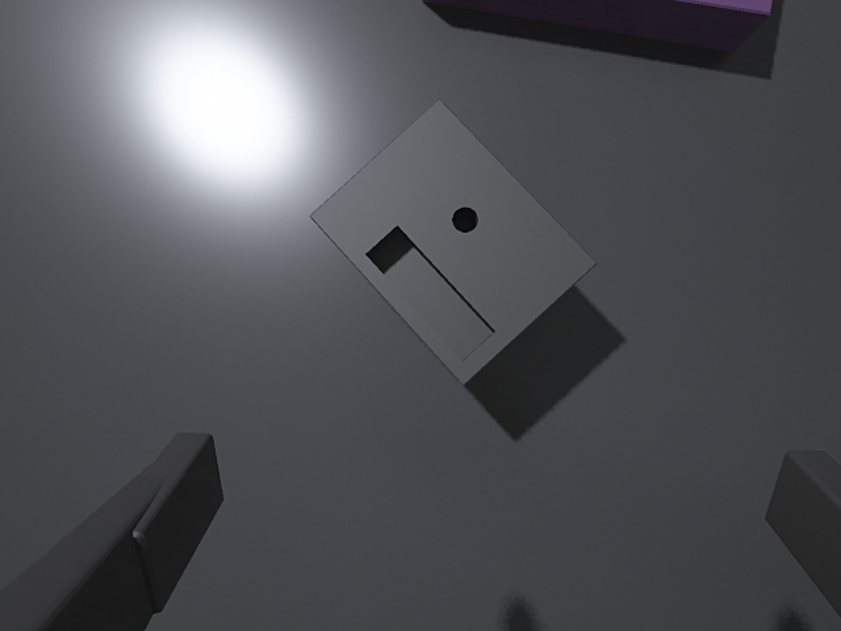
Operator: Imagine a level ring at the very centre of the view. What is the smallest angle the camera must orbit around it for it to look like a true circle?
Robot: 5 deg
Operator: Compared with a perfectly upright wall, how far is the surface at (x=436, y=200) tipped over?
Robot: 90 deg
